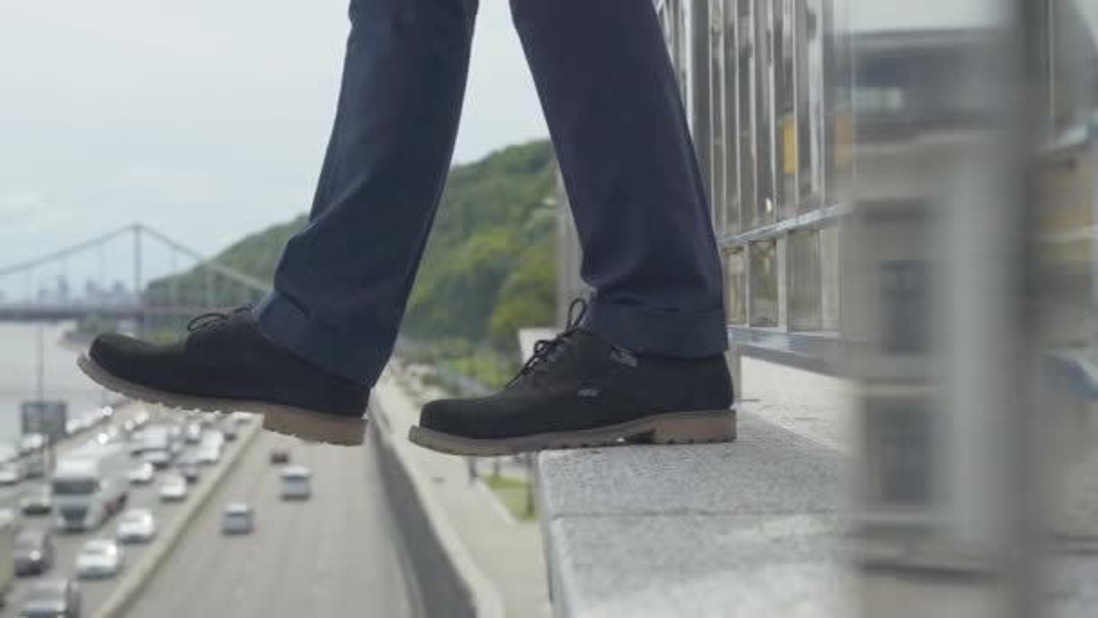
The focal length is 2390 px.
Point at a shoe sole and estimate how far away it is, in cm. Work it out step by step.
Position in the image: (593, 438)
Opposite edges: (412, 441), (734, 427)
Span in the image = √((734 - 412)² + (441 - 427)²) = 322 px
Physical span ≈ 31.0 cm
Depth = focal length · physical span / span in the image = 2390 · 31.0 / 322 = 230.1 cm
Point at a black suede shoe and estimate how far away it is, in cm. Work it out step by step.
Position in the image: (589, 402)
Opposite edges: (419, 420), (730, 387)
Span in the image = √((730 - 419)² + (420 - 387)²) = 313 px
Physical span ≈ 29.8 cm
Depth = focal length · physical span / span in the image = 2390 · 29.8 / 313 = 227.5 cm
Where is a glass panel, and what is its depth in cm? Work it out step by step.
Position in the image: (829, 279)
Opposite edges: (829, 228), (829, 329)
Span in the image = 329 - 228 = 101 px
Physical span ≈ 11.7 cm
Depth = focal length · physical span / span in the image = 2390 · 11.7 / 101 = 276.9 cm
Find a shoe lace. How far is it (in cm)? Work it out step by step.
Position in the image: (553, 344)
Opposite edges: (510, 385), (586, 302)
Span in the image = √((586 - 510)² + (385 - 302)²) = 113 px
Physical span ≈ 11.0 cm
Depth = focal length · physical span / span in the image = 2390 · 11.0 / 113 = 232.7 cm
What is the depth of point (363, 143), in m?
2.272
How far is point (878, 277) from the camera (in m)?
1.268
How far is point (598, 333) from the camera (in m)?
2.292
